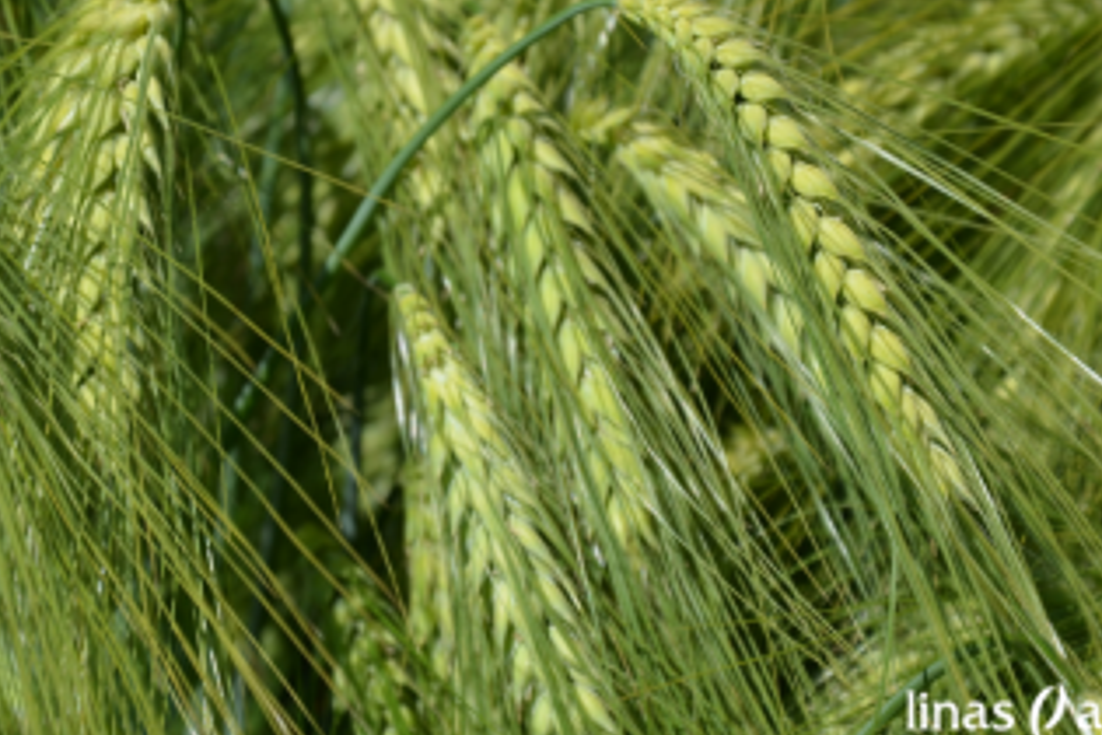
Input: Find the depth of the dense grain kernel seen at [557, 274]. I need it in centimeters.
Output: ~33.7 cm
Input: For this image, determine the depth of point [911, 446]. I need it in centimeters.
Output: ~29.2 cm
Input: What's the depth to point [998, 64] (centimeters)?
Output: ~41.5 cm
Input: Report the depth value at point [523, 190]. I need it in centimeters.
Output: ~34.4 cm
Input: what depth is point [498, 477] at
I need it in centimeters.
Output: ~32.8 cm
